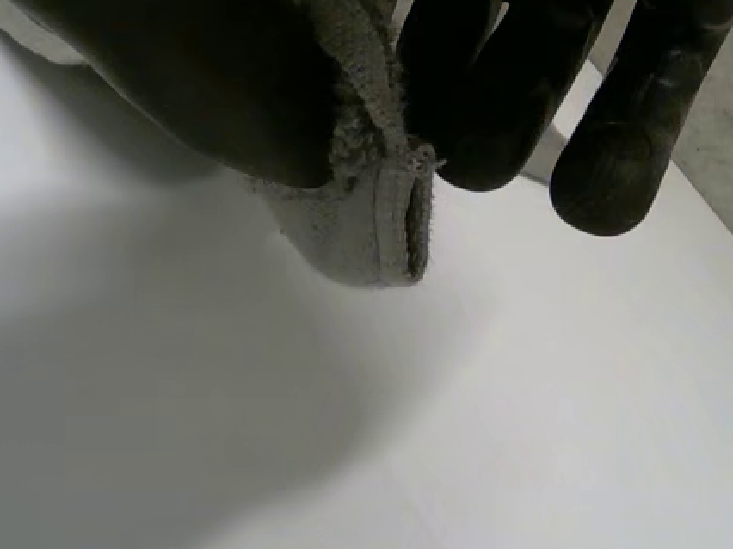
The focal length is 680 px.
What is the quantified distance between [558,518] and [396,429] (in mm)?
67

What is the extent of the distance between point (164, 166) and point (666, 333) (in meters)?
0.29

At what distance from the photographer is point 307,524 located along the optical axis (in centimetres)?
15.8

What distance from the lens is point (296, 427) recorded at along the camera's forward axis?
0.17m

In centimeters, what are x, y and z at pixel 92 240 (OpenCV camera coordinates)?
(-6.6, -0.8, 16.5)

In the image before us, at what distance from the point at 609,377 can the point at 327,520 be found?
0.18m

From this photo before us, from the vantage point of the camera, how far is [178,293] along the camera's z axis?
17.2 centimetres

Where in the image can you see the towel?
(363, 198)

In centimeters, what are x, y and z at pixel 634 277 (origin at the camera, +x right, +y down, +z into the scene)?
(15.3, 0.2, 38.4)

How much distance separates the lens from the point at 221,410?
0.16 metres

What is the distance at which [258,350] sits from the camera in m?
0.18

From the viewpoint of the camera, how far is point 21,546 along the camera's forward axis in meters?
0.12

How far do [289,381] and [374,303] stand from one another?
50 mm

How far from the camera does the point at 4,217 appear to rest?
15.3 centimetres

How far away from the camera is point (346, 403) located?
0.19 metres

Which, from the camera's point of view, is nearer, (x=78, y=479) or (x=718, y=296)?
(x=78, y=479)

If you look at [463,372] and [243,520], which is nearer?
[243,520]
